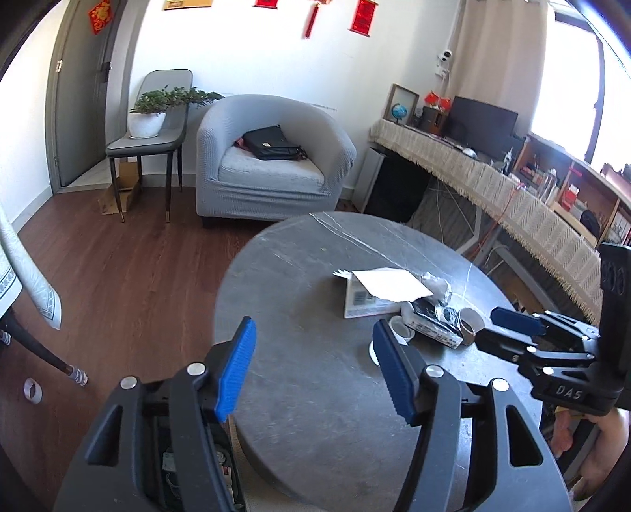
Tell me how far into the scene the point at (483, 133) sits, measured from the camera. (Unit: centimetres)
107.9
Distance of the point at (305, 436) from the lens? (Unit: centimetres)
14.3
what depth is the point at (301, 290) at
(Unit: centimetres)
26.1
The point at (375, 102) is how far from the point at (351, 306)? (Unit: centimetres)
169.0
Distance, the point at (301, 290) to the point at (305, 436)? (Unit: centimetres)
15.2
Report the depth value at the point at (299, 167). (Unit: centimetres)
110.3
Depth-wise, the point at (406, 148) or the point at (351, 306): which comes first?
point at (351, 306)
